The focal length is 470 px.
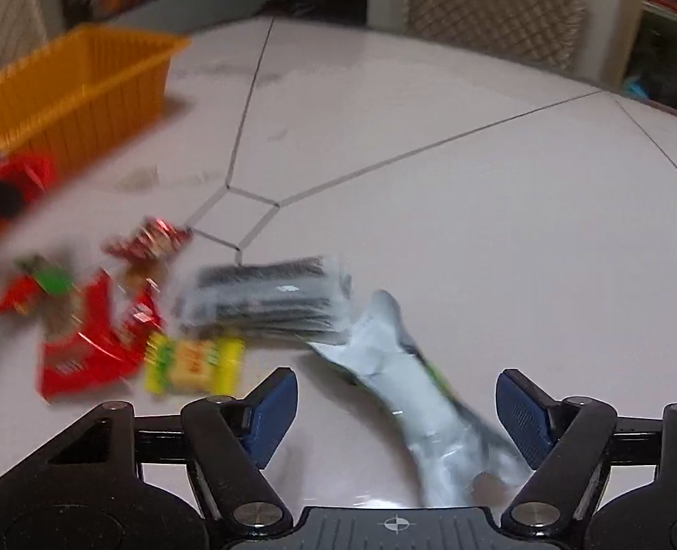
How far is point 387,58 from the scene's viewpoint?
0.459 meters

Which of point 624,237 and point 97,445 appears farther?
point 624,237

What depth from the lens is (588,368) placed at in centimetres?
20.4

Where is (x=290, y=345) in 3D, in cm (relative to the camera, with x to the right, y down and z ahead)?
(-2.3, 3.3, 22.3)

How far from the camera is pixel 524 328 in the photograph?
223 mm

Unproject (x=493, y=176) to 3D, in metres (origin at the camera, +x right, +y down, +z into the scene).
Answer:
(0.106, -0.068, 0.310)

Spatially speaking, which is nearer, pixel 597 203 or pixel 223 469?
pixel 223 469

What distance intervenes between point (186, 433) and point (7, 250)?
290 millimetres

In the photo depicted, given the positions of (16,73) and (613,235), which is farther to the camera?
(16,73)

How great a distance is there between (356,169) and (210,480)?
0.273 meters

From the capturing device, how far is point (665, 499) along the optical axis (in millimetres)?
50

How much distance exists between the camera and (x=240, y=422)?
98 millimetres

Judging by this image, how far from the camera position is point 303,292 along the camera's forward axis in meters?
0.215

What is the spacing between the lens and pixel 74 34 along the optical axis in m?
0.416

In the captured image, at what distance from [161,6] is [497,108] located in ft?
7.317

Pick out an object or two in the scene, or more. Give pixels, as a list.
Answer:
- crumpled silver foil bag (429, 396)

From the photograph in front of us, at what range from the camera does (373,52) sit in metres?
0.469
